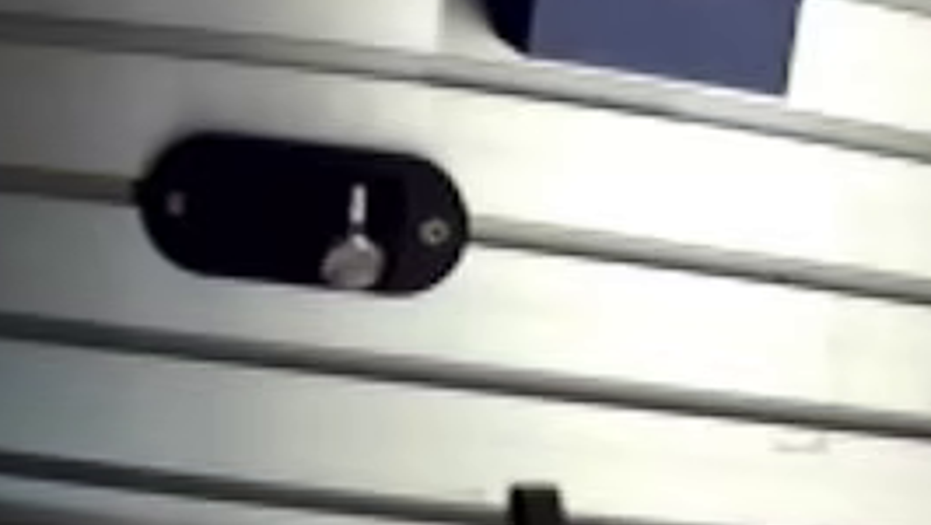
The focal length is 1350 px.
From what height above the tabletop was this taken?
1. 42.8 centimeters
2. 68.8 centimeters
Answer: 1
